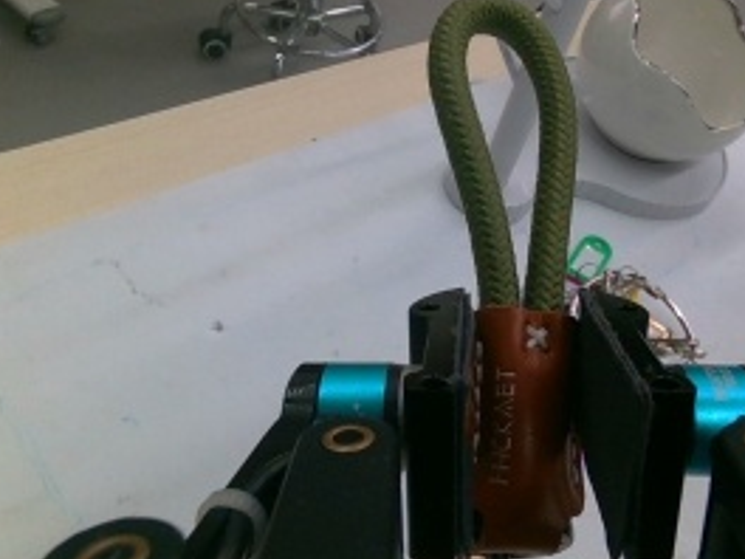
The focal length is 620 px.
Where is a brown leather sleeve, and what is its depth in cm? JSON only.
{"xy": [526, 447], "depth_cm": 9.5}
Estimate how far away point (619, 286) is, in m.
0.367
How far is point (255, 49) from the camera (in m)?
1.414
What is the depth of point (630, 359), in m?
0.082
